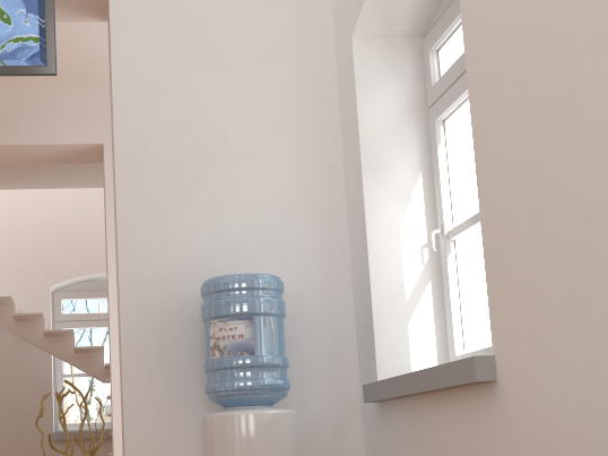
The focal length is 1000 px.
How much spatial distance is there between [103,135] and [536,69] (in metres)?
4.86

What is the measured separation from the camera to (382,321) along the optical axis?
454cm

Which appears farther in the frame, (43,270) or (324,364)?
(43,270)

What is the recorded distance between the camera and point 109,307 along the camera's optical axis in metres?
7.02

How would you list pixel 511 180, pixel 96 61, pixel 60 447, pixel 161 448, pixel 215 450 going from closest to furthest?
pixel 511 180, pixel 215 450, pixel 161 448, pixel 96 61, pixel 60 447

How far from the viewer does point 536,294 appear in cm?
293

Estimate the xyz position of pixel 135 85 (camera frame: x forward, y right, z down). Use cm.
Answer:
(487, -82, -69)

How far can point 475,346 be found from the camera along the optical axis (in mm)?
4601

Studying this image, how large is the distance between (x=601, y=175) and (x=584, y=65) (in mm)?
295

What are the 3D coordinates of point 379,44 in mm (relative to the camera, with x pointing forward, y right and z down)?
(4835, 346, -856)

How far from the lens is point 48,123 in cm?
723

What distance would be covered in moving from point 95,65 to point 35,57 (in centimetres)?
218

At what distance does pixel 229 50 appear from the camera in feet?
16.4

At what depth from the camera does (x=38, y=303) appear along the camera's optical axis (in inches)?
424

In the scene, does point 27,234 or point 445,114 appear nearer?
point 445,114

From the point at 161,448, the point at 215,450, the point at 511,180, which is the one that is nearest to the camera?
the point at 511,180

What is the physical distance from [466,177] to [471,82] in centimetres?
143

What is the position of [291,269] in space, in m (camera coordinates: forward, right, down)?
(4.82, -0.06, 0.20)

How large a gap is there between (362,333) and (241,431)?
85cm

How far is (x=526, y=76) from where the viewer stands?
9.80 feet

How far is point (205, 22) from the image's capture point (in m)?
5.01

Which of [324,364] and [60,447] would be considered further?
[60,447]

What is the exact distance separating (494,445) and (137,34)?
276 centimetres
